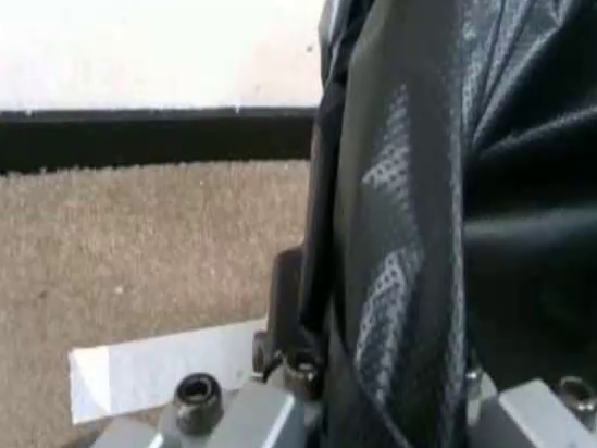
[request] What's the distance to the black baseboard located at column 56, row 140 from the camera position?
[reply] About 0.53 metres from the camera.
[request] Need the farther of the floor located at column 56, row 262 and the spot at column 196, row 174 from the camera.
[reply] The spot at column 196, row 174 is more distant.
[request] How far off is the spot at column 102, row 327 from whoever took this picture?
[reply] The camera is 0.47 metres from the spot at column 102, row 327.
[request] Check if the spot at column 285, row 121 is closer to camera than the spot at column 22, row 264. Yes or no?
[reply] No.
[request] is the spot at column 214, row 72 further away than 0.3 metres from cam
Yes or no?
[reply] Yes.
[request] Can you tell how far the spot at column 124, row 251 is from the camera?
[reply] Roughly 0.52 metres.
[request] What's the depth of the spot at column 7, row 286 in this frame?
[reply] That's 0.47 metres.
